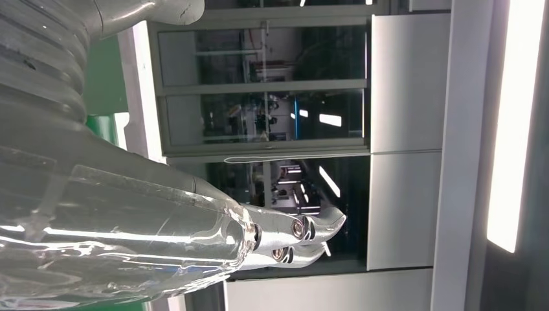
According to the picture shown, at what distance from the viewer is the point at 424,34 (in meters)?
2.651

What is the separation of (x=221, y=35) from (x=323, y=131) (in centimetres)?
140.6

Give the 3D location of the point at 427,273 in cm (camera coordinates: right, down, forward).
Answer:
(171.7, 129.1, 310.6)

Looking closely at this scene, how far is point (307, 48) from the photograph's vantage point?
9.213ft

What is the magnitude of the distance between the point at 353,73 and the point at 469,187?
1654 millimetres

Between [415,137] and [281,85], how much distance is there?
1466 mm

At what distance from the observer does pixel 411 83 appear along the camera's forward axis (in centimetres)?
273.4

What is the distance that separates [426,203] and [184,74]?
285.2 cm

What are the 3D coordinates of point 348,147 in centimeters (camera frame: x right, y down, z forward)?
(75.9, -11.6, 286.6)

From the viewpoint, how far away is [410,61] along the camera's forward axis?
2.696m

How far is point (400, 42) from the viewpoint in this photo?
2666 millimetres

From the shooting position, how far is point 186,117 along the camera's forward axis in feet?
9.414

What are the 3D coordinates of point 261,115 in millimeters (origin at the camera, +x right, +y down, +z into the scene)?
(-138, -452, 2895)

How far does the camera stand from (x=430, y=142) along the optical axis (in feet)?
9.337

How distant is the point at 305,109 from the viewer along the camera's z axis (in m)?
2.899

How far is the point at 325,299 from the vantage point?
3.156 metres

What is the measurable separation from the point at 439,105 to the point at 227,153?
218.0cm

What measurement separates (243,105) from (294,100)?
1.735 feet
